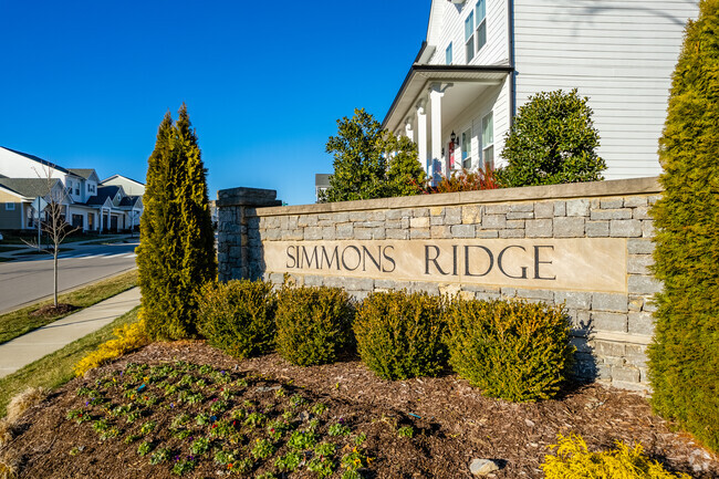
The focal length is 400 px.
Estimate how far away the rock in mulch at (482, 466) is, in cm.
270.9
